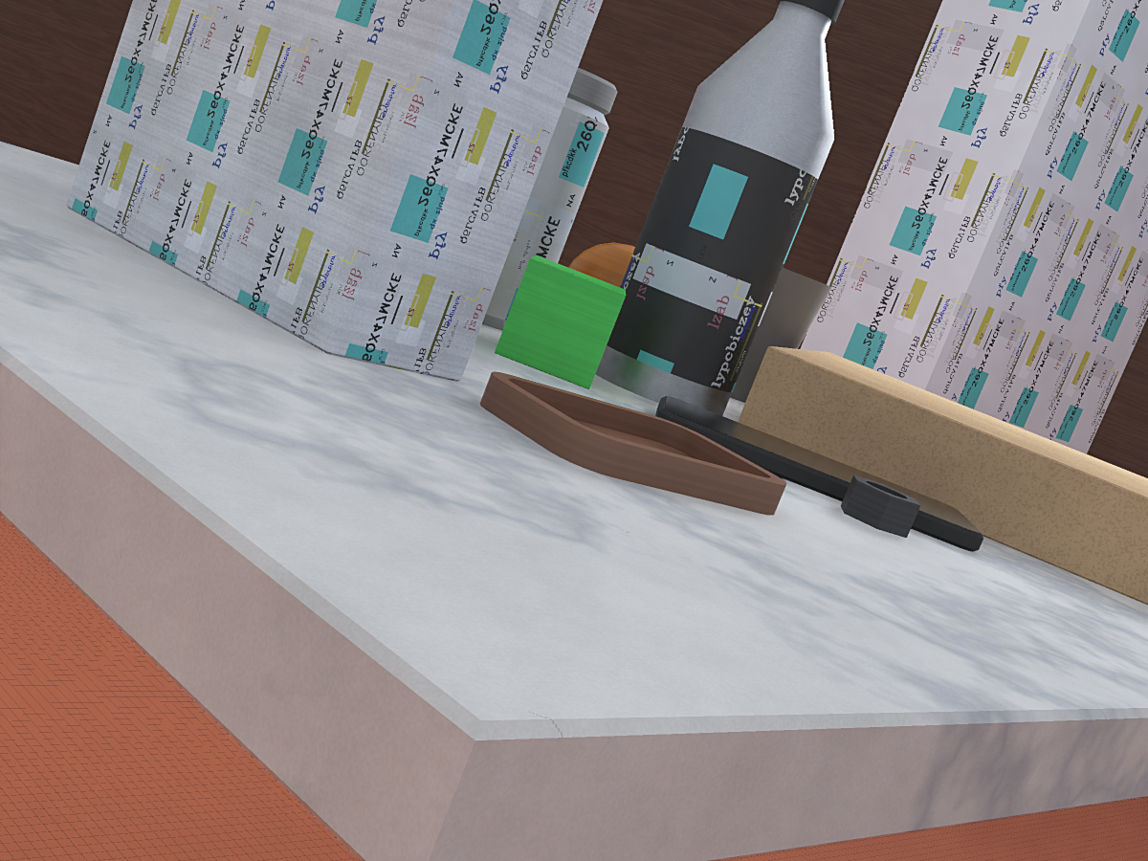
* **viewer distance to the spot at pixel (74, 166):** 72cm
* **range to the phone at (814, 469):** 58cm
* **the spot at pixel (473, 362) observed depth:** 57cm
* **the nut at (880, 506) depth from viewpoint:** 55cm
* **range the bottle at (726, 214) to the tray at (629, 454):** 26cm
* **the tray at (629, 454) vs the bottle at (726, 214) farther:** the bottle
